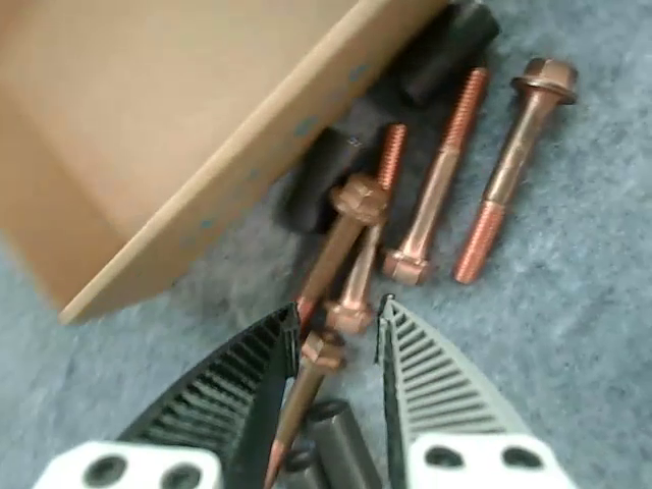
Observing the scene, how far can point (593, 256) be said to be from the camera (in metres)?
0.151

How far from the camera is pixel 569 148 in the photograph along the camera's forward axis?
15.0 cm

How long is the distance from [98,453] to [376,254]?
4.31 inches

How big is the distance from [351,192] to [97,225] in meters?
0.107

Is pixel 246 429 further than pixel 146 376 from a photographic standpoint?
No

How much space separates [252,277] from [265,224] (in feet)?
0.071

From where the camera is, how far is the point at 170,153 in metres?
0.182

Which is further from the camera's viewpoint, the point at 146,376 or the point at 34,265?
the point at 146,376

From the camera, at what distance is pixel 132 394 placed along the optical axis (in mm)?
197

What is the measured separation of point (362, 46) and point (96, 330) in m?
0.163

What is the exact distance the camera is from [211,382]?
0.097 metres

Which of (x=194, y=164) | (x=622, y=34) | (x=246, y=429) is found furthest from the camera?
(x=194, y=164)

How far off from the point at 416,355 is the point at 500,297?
0.066 metres

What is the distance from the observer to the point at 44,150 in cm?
19.3

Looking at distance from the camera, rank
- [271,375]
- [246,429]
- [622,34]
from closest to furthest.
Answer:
[246,429] → [271,375] → [622,34]

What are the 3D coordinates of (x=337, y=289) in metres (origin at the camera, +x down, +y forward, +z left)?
(0.016, 0.169, -0.004)

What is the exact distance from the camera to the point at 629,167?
147 mm

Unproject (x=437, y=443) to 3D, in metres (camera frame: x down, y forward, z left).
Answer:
(0.033, 0.077, -0.019)

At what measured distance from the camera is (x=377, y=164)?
0.539 ft

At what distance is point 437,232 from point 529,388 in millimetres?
62

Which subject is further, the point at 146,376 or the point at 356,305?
the point at 146,376

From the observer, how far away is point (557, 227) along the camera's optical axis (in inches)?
6.02

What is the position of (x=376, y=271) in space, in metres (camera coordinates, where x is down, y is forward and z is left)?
(0.010, 0.168, -0.018)
